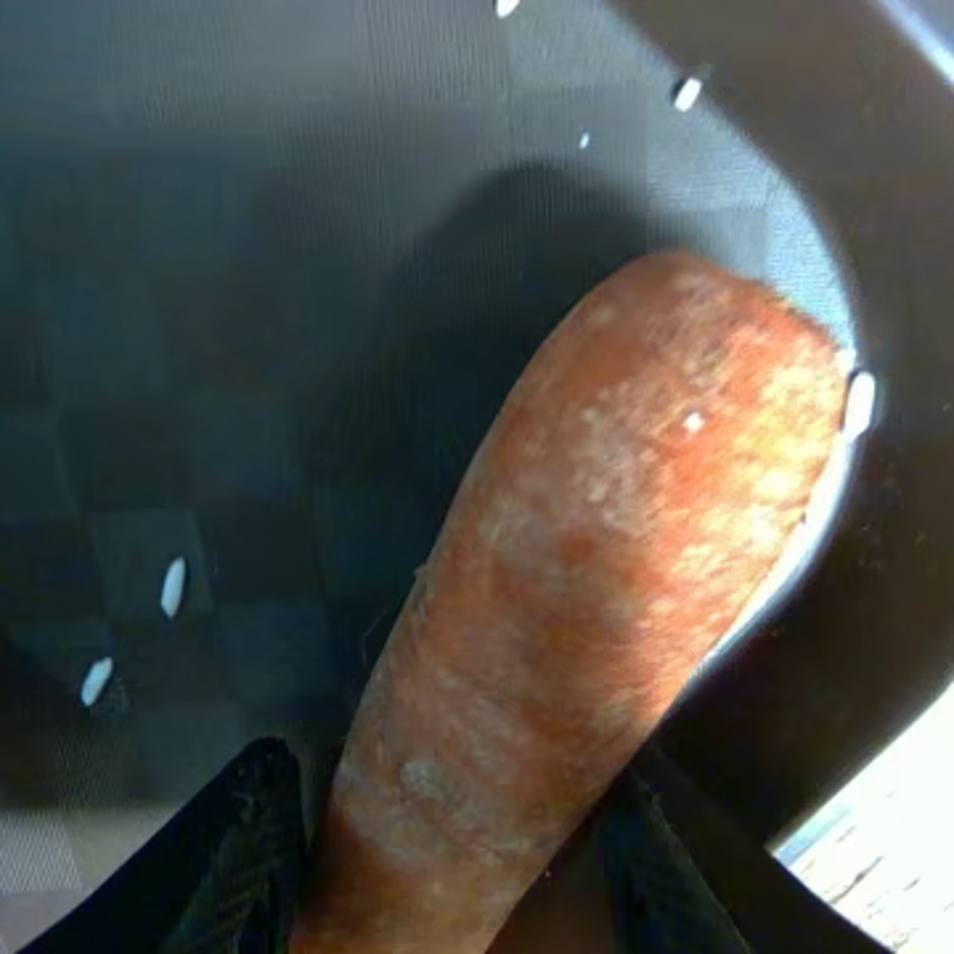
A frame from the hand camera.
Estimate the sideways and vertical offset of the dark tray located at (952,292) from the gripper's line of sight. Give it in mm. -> right 48 / up 53
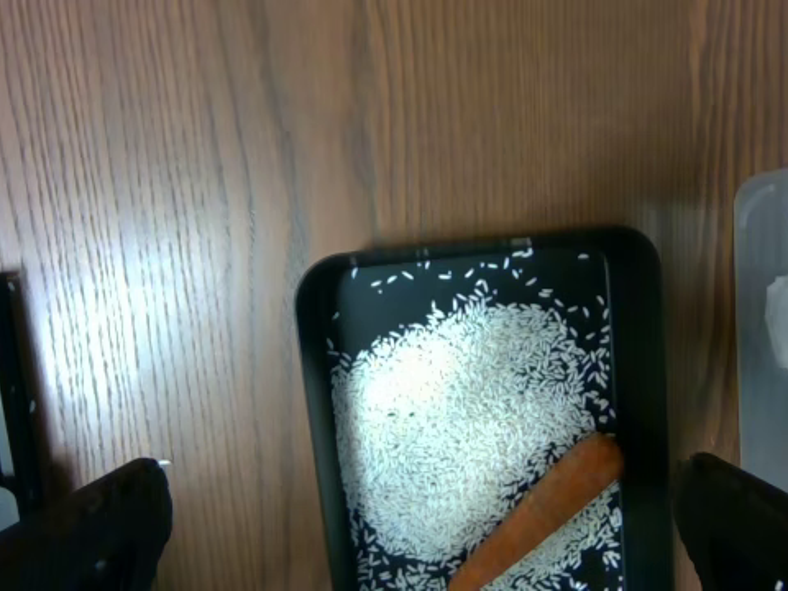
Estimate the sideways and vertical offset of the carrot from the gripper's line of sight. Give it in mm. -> right 69 / down 170
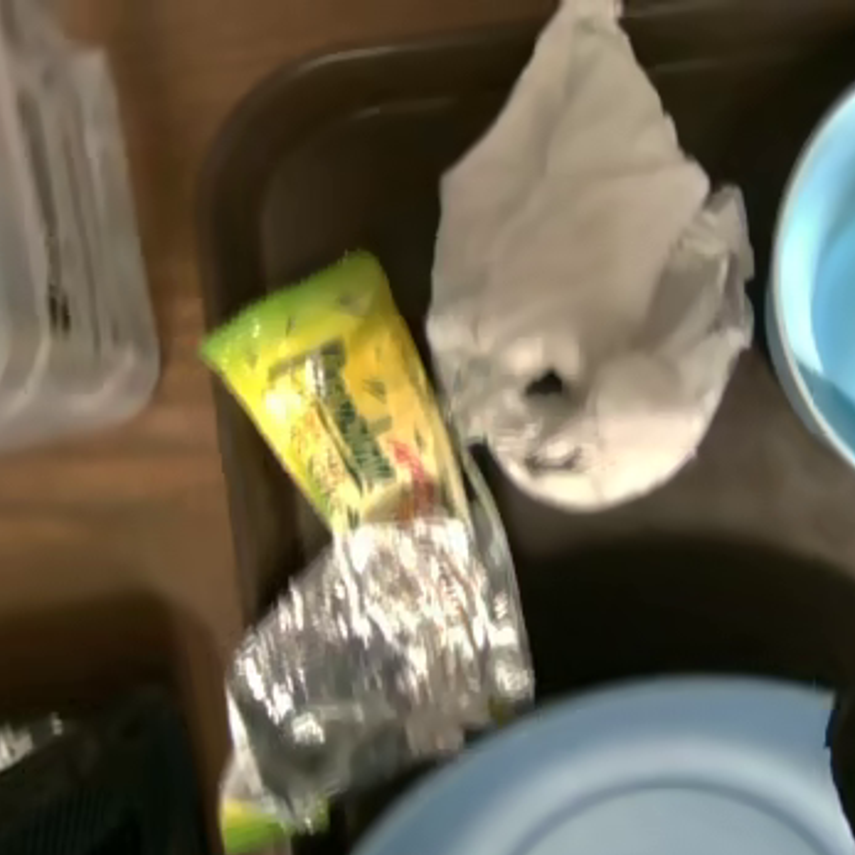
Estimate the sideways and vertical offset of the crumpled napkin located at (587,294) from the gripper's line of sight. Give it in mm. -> right 21 / up 18
